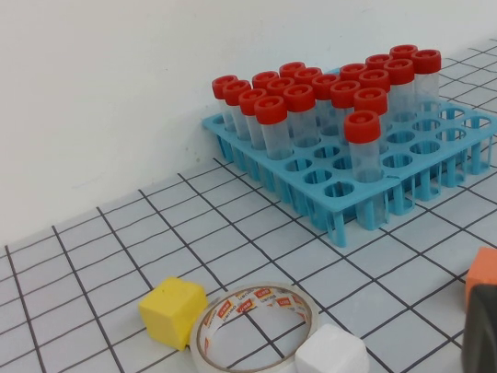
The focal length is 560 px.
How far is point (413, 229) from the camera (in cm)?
49.3
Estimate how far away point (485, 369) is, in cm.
10.1
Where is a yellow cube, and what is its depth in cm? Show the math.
Location: (170, 309)
Edge pixels: (155, 339), (184, 281)
Size in pixels = sqrt((184 - 155)^2 + (339 - 281)^2) = 65 px
True size ≈ 4.7 cm
Distance from the camera = focal length * true size / size in pixels = 560 * 4.7 / 65 = 40.5 cm
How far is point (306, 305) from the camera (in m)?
0.41
